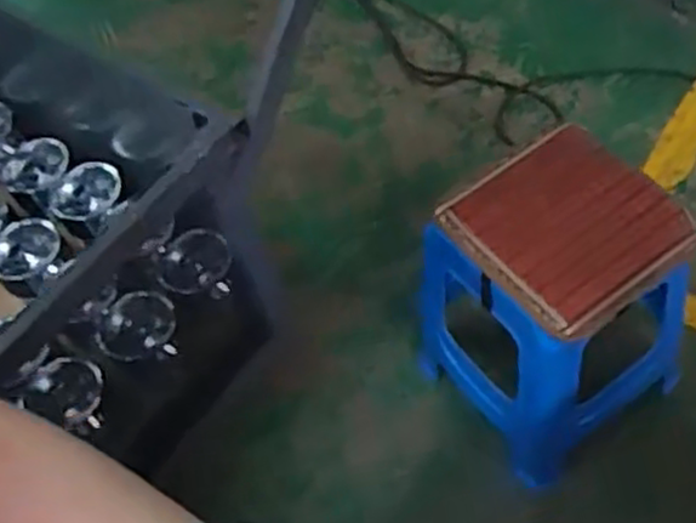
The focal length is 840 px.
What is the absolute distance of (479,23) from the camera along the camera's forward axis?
2.048 metres

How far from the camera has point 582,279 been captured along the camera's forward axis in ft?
3.589

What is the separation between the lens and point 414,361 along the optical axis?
158.9 centimetres

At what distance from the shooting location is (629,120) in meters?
1.816

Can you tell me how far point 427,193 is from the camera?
1.820m

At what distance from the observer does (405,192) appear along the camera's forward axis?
72.77 inches

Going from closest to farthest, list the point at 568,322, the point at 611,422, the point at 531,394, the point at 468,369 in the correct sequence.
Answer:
the point at 568,322
the point at 531,394
the point at 468,369
the point at 611,422

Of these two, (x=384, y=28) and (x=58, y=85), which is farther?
(x=384, y=28)

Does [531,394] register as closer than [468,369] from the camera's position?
Yes

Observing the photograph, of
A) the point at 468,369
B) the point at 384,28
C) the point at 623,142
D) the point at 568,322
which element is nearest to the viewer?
the point at 568,322

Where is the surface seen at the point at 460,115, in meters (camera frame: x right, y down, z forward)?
(0.259, -0.330, 1.932)

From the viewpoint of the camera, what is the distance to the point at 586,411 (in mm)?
1287

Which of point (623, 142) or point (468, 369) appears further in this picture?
point (623, 142)

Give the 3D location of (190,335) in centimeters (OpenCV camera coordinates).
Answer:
(-23.2, 11.3, 129.0)

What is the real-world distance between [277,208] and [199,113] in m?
0.840

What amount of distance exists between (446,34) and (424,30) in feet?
0.190

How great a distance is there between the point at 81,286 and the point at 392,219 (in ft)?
2.360

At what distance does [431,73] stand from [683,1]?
63.4 centimetres

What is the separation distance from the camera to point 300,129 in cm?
205.2

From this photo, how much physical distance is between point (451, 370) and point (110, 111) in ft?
2.272

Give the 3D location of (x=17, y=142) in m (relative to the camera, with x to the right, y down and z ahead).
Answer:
(-0.567, -0.202, 1.559)

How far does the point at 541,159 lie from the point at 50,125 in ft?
2.766

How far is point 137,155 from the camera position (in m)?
1.410
